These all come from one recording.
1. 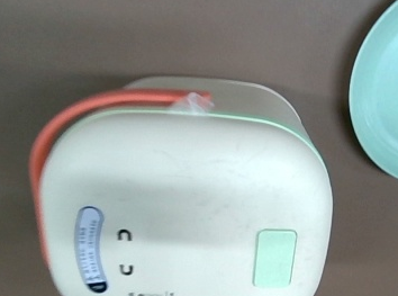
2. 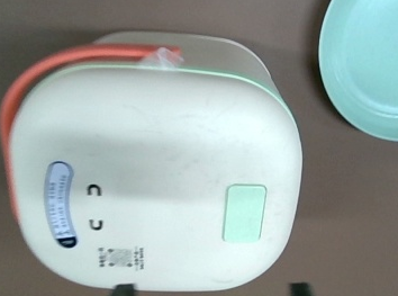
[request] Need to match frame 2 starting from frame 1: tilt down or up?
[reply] down
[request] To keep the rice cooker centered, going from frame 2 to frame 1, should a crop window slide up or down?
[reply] down
